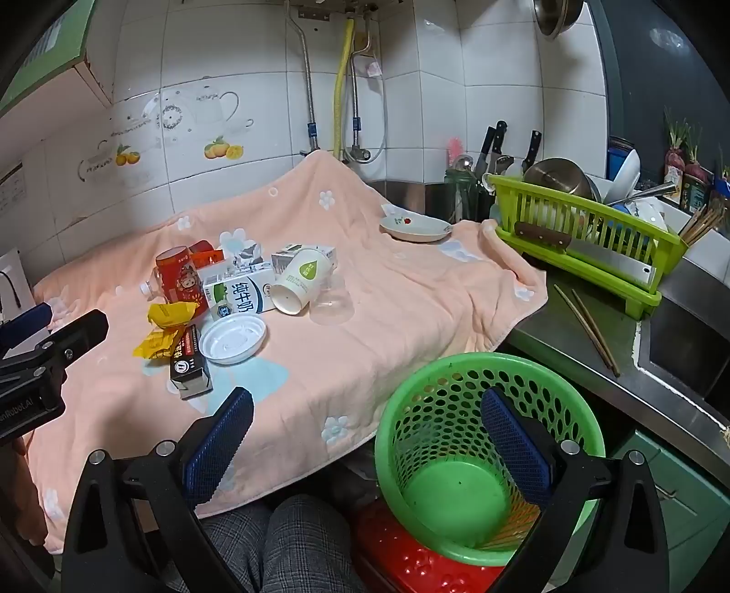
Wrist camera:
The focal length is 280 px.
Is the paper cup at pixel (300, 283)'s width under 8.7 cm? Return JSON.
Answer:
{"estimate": true}
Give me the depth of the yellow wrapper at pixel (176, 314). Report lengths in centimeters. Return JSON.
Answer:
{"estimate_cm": 30.9}
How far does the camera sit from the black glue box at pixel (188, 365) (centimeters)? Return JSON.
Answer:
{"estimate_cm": 27.8}
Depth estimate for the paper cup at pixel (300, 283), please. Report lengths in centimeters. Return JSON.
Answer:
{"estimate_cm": 36.5}
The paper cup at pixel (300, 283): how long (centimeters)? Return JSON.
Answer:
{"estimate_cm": 10.2}
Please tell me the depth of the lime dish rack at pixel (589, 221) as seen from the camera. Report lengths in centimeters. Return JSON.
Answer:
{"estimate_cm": 36.4}
